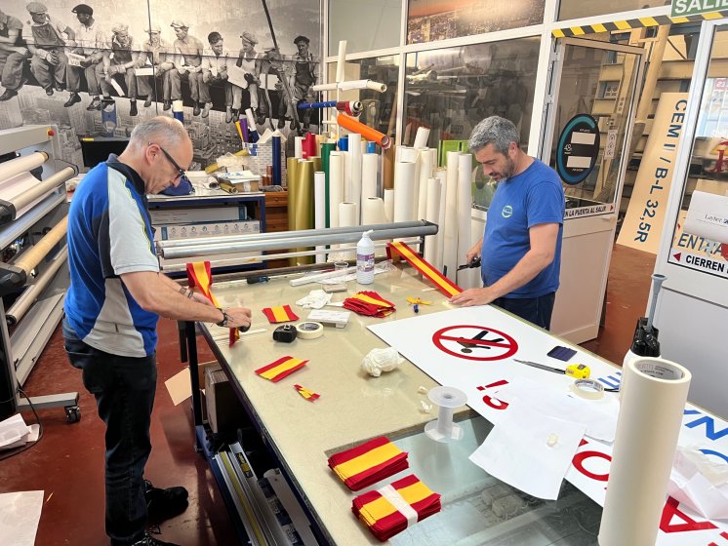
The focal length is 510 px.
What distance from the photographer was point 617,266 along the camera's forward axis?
570cm

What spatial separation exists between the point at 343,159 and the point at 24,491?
8.11 ft

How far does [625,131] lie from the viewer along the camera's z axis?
11.8ft

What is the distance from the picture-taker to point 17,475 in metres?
2.37

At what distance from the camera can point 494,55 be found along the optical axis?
10.9 feet

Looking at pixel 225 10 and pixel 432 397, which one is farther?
pixel 225 10

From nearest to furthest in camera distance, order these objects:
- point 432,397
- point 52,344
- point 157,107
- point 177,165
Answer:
point 432,397 < point 177,165 < point 52,344 < point 157,107

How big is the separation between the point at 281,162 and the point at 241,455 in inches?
138

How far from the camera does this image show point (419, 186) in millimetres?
3191

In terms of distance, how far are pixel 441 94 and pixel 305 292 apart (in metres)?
2.32

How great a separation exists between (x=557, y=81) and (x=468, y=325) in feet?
6.04

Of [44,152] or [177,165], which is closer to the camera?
[177,165]

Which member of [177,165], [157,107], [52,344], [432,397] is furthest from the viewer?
[157,107]

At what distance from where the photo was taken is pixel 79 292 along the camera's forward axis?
1626mm

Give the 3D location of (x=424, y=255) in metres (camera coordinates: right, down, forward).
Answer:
(0.38, -0.11, 3.17)

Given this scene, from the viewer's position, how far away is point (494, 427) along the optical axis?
126 centimetres

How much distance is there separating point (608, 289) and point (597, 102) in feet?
7.24

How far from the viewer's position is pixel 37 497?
2213 millimetres

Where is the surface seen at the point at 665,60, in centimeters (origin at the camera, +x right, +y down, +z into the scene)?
(350, -246, 595)

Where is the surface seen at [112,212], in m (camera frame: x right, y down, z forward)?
(-0.71, -0.17, 1.45)

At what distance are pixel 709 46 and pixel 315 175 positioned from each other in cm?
225

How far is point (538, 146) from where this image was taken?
9.96ft

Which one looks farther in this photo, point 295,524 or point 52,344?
point 52,344
